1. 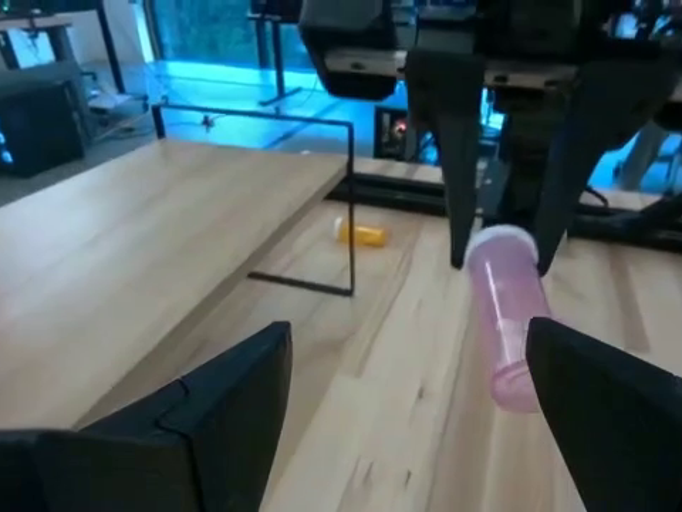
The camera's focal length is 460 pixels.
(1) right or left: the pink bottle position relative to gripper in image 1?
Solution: right
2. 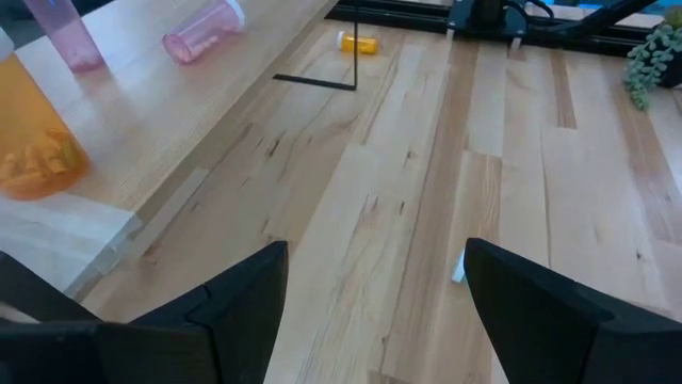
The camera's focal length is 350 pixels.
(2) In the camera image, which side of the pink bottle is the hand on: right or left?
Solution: right
